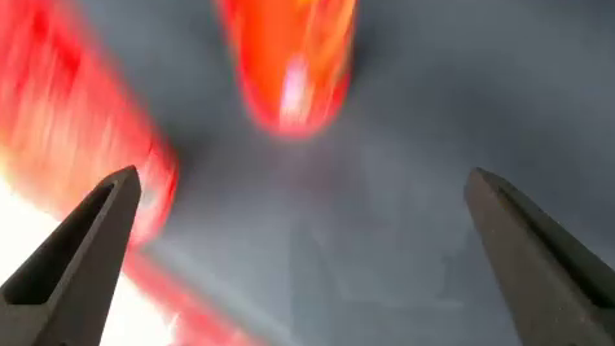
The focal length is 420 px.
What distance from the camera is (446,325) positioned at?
0.21 metres

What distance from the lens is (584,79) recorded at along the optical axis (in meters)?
0.27

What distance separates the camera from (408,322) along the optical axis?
0.21 m

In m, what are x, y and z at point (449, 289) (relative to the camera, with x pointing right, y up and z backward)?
(0.071, -0.059, -0.219)

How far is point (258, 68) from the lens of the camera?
217 mm

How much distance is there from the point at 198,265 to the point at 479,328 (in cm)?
14.6

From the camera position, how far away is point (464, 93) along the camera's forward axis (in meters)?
0.27

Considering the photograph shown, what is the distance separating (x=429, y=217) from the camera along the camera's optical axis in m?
0.24

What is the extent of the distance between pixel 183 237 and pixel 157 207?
2.2 centimetres

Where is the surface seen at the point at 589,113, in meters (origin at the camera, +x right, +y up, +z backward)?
(0.160, 0.034, -0.260)

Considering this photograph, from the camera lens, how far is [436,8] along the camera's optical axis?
29.5 cm

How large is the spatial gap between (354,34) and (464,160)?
0.11m

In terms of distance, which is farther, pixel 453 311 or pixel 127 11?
pixel 127 11

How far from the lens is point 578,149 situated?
25.1 cm

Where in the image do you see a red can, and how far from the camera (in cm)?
(289,40), 19.3 cm

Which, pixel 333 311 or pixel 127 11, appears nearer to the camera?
pixel 333 311

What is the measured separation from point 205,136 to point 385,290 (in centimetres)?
13.8
